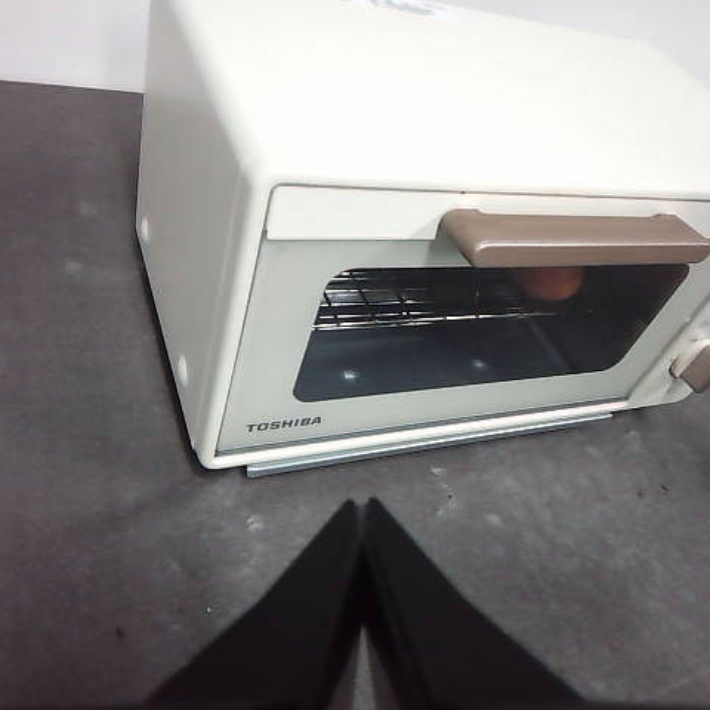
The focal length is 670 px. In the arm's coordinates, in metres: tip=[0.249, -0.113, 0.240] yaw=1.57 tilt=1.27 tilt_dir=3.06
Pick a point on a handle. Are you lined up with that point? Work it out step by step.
Handle: pixel (491, 240)
Spot straight below the gripper: below the image
Gap right in the image ≈ 0.055 m
Gap up in the image ≈ 0.154 m
Image right, in the arm's axes = (cos(yaw), sin(yaw)) = (cos(1.57), sin(1.57)) = (0.001, 1.000)
Image up, in the arm's axes = (-sin(yaw), cos(yaw)) = (-1.000, 0.001)
Move = gap right × image right + gap up × image up = 0.055 × (0.001, 1.000) + 0.154 × (-1.000, 0.001) = (-0.154, 0.055) m
New position = tip + move = (0.249, -0.113) + (-0.154, 0.055) = (0.095, -0.058) m
Distance to move = √((-0.154)² + 0.055²) = 0.164 m
Lined up (within 0.02 m)? 0.164 ≥ 0.02, so no
